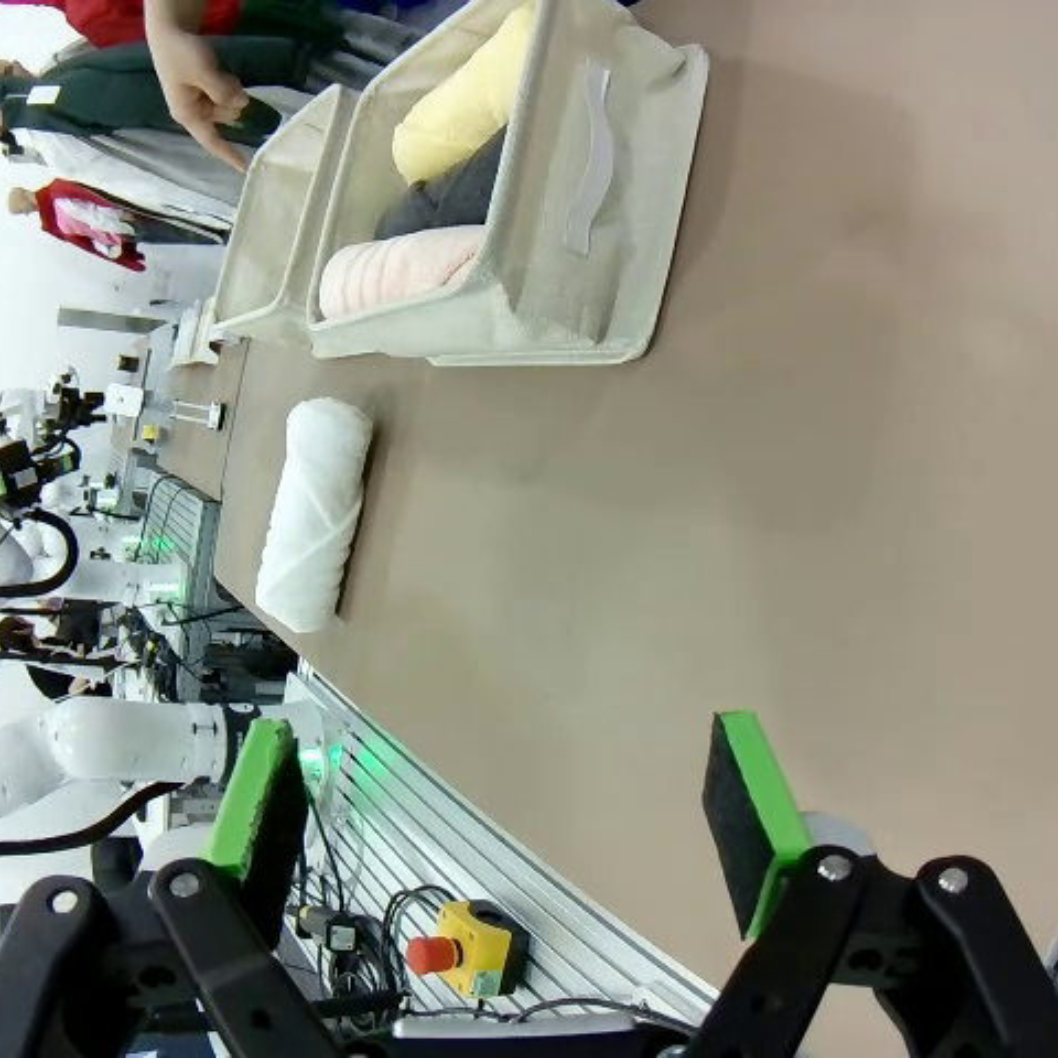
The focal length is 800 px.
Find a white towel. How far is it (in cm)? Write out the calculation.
Location: (318, 514)
Edge pixels: (292, 632), (337, 400)
Span in the image = sqrt((337 - 292)^2 + (632 - 400)^2) = 236 px
Actual span ≈ 22.2 cm
Distance = focal length * actual span / span in the image = 800 * 22.2 / 236 = 75.3 cm
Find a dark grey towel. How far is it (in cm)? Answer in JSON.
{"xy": [428, 210], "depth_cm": 53.5}
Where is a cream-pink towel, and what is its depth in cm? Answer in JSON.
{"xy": [400, 270], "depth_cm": 49.7}
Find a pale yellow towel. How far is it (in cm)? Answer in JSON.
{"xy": [459, 113], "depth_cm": 49.1}
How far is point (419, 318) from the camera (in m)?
0.469
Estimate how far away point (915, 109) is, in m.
0.314
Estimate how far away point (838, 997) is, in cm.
29.7
